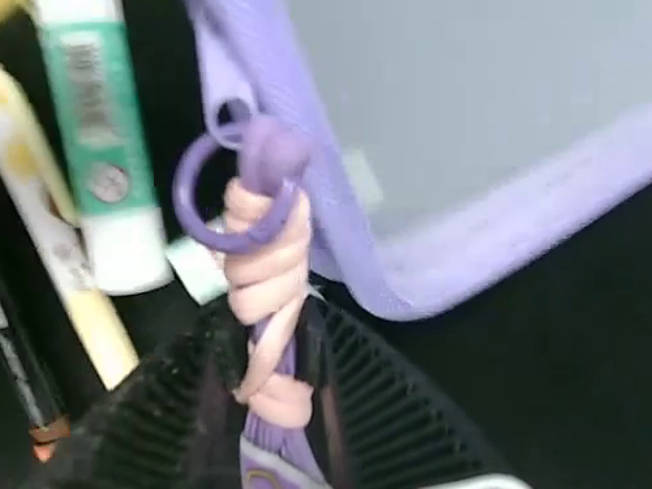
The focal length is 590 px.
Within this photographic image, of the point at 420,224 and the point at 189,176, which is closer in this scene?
the point at 189,176

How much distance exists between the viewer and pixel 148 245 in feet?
0.511

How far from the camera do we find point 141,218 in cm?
15.3

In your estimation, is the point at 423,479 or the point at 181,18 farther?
the point at 181,18

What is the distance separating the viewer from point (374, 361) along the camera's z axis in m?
0.103

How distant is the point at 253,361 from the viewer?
110 millimetres

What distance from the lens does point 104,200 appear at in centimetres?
14.9

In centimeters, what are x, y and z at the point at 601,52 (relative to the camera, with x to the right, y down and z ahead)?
(8.4, -5.8, 18.2)

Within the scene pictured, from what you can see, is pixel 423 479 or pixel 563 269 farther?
pixel 563 269

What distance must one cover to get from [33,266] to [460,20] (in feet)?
0.463

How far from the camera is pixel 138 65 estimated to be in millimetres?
161

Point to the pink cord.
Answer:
[261,254]

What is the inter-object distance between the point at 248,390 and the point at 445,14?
122mm

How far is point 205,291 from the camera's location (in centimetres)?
16.1

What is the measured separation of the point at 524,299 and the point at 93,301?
132 millimetres

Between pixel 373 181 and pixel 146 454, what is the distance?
0.367ft

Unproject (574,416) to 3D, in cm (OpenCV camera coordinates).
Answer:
(8.5, 5.9, 20.5)

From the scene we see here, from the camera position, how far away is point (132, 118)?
0.150 metres
